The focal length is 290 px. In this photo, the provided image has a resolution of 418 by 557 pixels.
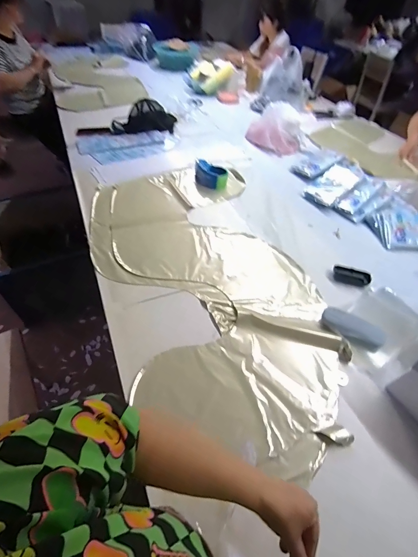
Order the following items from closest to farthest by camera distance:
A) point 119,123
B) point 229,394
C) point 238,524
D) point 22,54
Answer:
point 238,524 < point 229,394 < point 119,123 < point 22,54

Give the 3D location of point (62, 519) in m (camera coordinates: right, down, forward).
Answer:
(-0.095, 0.156, 0.189)

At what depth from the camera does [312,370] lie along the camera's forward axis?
2.342ft

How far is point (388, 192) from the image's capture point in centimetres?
122.5

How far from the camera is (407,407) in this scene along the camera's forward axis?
0.651 meters

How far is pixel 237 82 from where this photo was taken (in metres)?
2.238

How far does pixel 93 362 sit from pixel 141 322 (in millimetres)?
950

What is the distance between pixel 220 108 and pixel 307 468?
6.931 ft

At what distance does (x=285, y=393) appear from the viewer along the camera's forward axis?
0.655 meters

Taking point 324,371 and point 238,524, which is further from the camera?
point 324,371

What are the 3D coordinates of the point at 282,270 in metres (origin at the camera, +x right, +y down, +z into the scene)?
(0.239, -0.027, 0.950)

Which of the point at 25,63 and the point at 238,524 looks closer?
the point at 238,524

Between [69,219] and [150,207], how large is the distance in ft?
3.423

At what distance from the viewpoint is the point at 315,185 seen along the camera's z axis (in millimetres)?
1282

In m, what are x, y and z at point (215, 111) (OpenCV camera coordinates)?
(0.046, -1.119, 1.952)

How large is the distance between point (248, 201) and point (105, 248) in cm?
61.2

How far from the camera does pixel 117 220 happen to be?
1.068 meters

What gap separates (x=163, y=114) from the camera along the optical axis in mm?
1662

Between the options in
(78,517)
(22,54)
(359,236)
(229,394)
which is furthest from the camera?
(22,54)

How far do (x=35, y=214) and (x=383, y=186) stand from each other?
193.0cm

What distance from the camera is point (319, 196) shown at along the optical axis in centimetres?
122.9

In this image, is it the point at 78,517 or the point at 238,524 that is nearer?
the point at 78,517

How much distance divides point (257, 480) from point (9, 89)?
2.640 m
